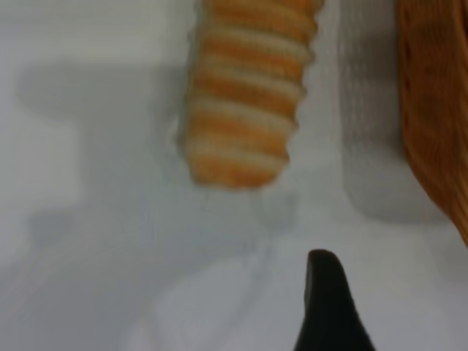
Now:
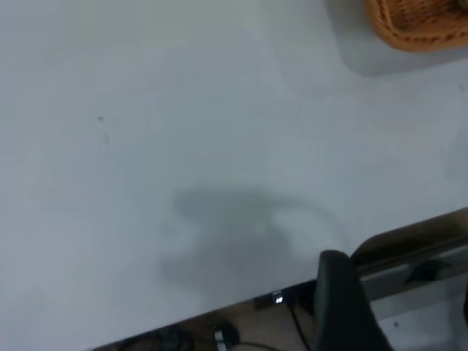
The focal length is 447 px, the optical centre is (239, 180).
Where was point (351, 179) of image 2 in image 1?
out of view
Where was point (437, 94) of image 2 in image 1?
[452, 262]
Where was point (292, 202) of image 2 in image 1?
out of view
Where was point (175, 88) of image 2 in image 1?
[51, 181]
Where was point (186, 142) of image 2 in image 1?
[54, 281]
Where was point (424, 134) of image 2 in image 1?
[422, 316]
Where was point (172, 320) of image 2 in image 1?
out of view
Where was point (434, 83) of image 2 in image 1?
[452, 247]
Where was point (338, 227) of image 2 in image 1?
out of view
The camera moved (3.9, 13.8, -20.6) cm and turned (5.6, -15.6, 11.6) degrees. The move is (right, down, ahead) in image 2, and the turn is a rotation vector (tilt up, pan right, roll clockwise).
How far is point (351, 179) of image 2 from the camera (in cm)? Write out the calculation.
Match in image 1: out of view, so can't triangulate
Depth by eye ≈ 47.3 cm
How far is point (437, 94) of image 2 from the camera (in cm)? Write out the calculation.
Match in image 1: (452, 262)
Lens distortion: small
Corrected for the turn = (452, 262) rotated by (-5.6, 15.6, -11.6) degrees = (656, 261)
Parallax in x = 656 - 437 = 219 px
Pixels from centre = 656 - 239 = 417 px
Depth = (focal length · move right - pixels from centre · move ahead) / parallax = (447 · 3.9 - 417 · (-20.6)) / 219 = (1743.3 - (-8590.2)) / 219 = 10333.5 / 219 = 47.2 cm
